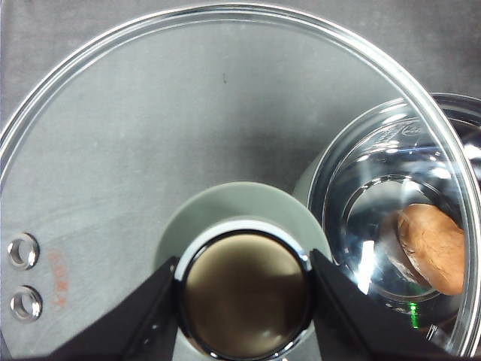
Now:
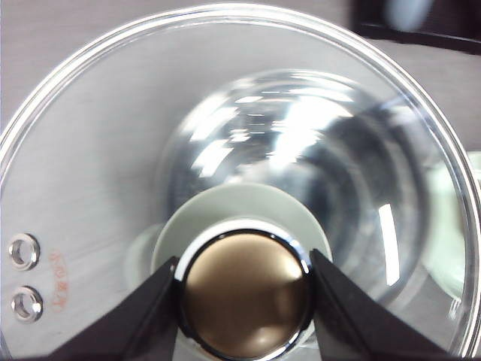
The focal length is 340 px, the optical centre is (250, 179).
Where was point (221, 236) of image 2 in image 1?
moved
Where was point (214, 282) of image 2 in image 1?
moved
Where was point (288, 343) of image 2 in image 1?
moved
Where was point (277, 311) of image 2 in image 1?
moved
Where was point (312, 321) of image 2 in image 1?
on the gripper
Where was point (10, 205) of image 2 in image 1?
[145, 160]
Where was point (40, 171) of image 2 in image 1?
[177, 137]
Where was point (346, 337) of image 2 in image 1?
on the gripper
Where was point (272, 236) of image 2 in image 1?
moved
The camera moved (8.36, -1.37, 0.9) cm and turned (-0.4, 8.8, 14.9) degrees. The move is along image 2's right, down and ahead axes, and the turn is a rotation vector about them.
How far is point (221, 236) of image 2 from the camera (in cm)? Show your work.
In image 1: it moved, so can't triangulate
Depth ≈ 10.4 cm
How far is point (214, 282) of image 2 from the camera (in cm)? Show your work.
In image 1: it moved, so can't triangulate
Depth ≈ 10.2 cm
